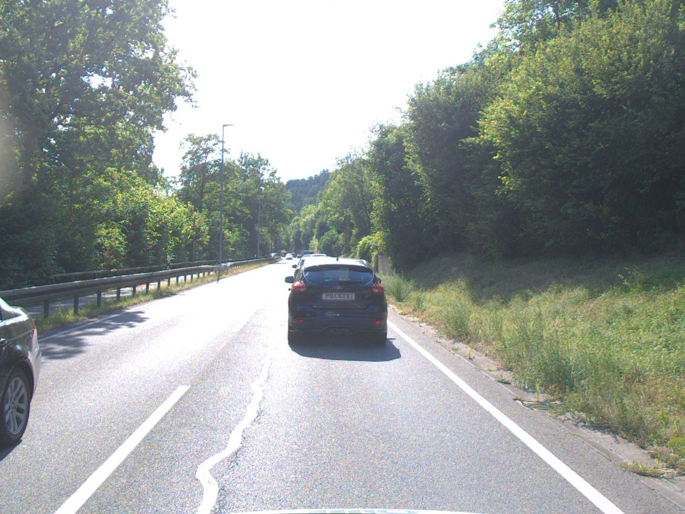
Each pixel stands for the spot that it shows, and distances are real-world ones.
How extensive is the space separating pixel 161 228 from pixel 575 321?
32.6 metres

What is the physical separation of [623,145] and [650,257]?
8.08 feet

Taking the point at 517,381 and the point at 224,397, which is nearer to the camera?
the point at 224,397

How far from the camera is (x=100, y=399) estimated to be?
7346mm

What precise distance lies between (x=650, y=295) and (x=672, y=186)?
643 cm

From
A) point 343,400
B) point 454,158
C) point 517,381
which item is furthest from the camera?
point 454,158

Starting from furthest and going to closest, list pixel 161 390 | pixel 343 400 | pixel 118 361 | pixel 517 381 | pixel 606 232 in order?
pixel 606 232, pixel 118 361, pixel 517 381, pixel 161 390, pixel 343 400

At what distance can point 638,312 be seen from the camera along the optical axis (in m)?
11.0

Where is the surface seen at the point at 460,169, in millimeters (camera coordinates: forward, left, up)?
(24265, -4108, 2901)

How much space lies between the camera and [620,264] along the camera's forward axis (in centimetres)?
1509

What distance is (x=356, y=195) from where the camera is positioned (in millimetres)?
73189

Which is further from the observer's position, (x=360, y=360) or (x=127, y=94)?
(x=127, y=94)

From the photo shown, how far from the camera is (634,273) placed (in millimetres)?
12698

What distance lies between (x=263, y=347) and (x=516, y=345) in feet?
13.3

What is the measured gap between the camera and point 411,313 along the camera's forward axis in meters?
18.2

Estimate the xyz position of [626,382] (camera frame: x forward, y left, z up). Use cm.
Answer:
(788, -320, -135)

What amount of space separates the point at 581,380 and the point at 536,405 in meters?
1.13

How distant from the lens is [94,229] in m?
30.0

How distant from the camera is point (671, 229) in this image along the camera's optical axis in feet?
51.5

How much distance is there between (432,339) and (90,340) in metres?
7.13

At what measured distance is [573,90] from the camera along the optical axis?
15.7 metres

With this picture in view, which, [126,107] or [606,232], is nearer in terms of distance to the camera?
[606,232]

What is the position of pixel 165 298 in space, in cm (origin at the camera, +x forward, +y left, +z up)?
(2384, 613, -137)
